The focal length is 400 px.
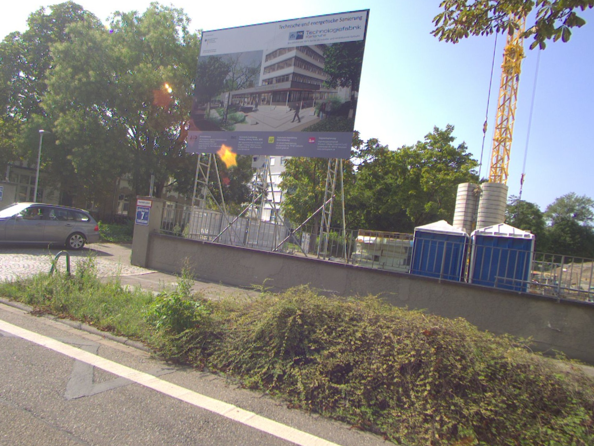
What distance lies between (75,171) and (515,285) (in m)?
20.8

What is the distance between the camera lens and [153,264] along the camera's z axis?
11.1 m

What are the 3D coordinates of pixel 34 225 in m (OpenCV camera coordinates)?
(-8.20, 0.07, 11.84)

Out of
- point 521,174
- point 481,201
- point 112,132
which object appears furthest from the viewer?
point 521,174

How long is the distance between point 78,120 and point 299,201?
22231mm

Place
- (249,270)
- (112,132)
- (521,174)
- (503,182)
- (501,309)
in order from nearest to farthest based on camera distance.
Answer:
(501,309), (249,270), (112,132), (503,182), (521,174)

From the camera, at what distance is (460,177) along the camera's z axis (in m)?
32.1

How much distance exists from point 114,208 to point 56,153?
54.2 ft

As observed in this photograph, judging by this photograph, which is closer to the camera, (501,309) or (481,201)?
(501,309)

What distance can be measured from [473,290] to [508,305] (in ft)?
2.01

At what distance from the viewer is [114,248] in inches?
615

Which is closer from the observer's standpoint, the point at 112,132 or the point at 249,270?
the point at 249,270

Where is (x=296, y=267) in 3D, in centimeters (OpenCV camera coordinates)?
(-4, 102, 938)

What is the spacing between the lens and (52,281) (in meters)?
6.61

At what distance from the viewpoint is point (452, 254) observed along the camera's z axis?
363 inches

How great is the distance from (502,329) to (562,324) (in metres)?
0.93

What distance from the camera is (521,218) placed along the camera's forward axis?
75.1m

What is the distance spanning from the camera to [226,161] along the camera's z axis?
24219 mm

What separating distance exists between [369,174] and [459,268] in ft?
122

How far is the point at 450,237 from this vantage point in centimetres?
930

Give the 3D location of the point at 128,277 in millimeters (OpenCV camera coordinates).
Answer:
(-4093, 1268, 9336)

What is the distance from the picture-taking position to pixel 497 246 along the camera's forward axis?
8851 mm

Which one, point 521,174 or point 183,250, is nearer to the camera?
point 183,250
